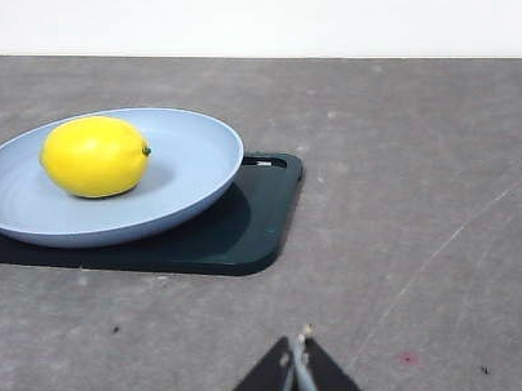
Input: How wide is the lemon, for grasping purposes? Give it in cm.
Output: 7.2 cm
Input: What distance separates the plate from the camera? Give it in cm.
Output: 45.1 cm
